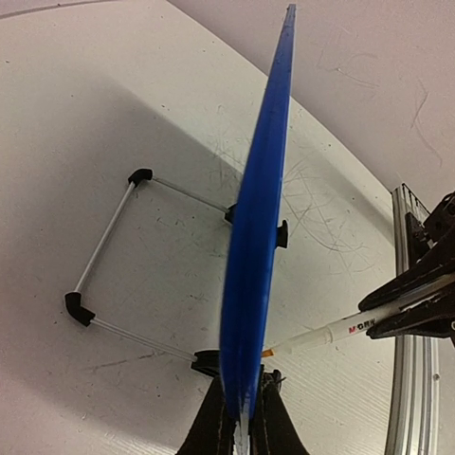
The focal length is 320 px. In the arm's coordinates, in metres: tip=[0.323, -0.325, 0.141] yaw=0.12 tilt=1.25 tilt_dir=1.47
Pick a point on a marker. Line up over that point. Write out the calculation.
Marker: pixel (354, 324)
Spot straight below the gripper: (131, 415)
Error right in the picture ≈ 0.065 m
Error up in the picture ≈ 0.036 m
Picture right, in the arm's axes = (cos(yaw), sin(yaw)) = (cos(0.12), sin(0.12)) = (0.993, 0.120)
Picture up, in the arm's axes = (-sin(yaw), cos(yaw)) = (-0.120, 0.993)
Move = error right · picture right + error up · picture up = 0.065 · (0.993, 0.120) + 0.036 · (-0.120, 0.993) = (0.060, 0.044) m
Goal = tip + move = (0.323, -0.325) + (0.060, 0.044) = (0.383, -0.281) m
Length of the move = √(0.060² + 0.044²) = 0.074 m
Lined up before moving (within 0.02 m)? 0.074 ≥ 0.02, so no
